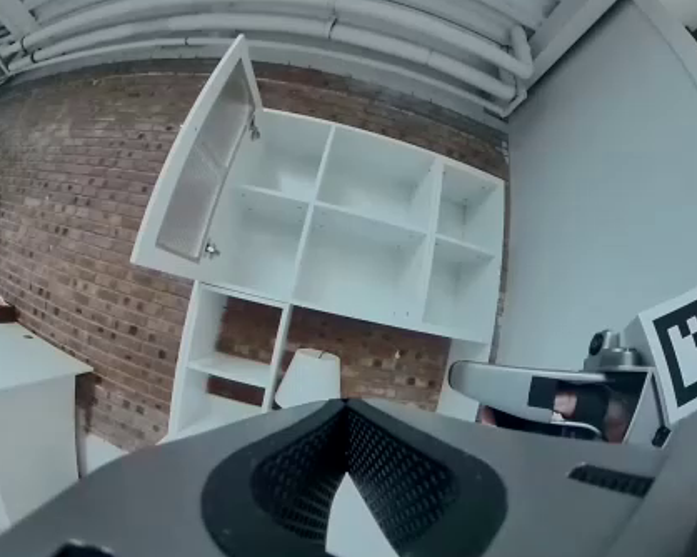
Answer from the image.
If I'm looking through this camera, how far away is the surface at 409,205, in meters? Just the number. 1.070
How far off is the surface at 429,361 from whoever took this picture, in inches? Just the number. 42.2
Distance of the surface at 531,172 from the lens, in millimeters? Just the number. 1128
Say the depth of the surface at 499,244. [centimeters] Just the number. 85.2
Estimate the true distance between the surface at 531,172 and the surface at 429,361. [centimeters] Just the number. 112.0
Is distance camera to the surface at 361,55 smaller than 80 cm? no
